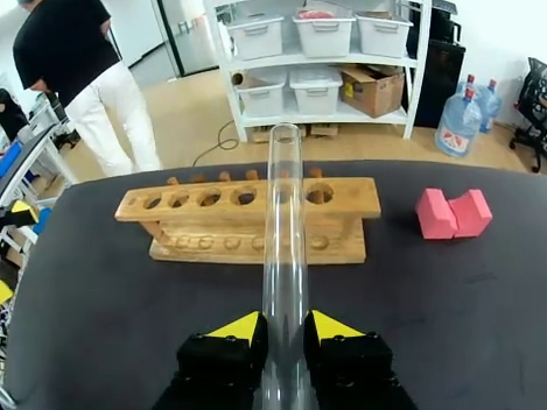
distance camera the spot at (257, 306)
22.0 centimeters
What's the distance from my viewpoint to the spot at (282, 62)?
120.3 centimeters
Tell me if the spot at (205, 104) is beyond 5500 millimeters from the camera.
No
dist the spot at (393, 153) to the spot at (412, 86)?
46.1 centimeters
